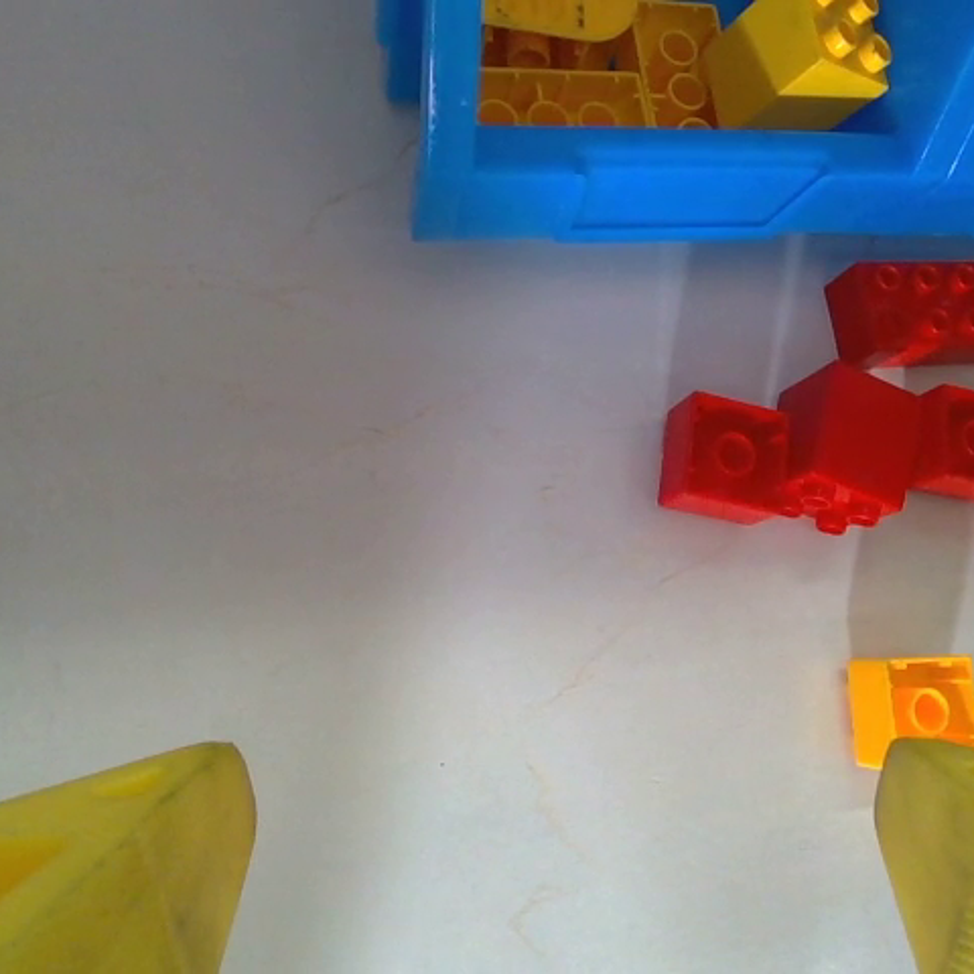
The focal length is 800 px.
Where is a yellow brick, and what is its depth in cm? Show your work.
Pixel: (800, 61)
Edge pixels: (707, 64), (885, 64)
Size in pixels = 885 − 707 = 178 px
Real size ≈ 5.3 cm
Distance from the camera = focal length × real size ÷ size in pixels = 800 × 5.3 ÷ 178 = 23.8 cm
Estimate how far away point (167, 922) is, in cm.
7.6
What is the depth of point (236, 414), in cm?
21.9
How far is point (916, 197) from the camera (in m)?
0.238
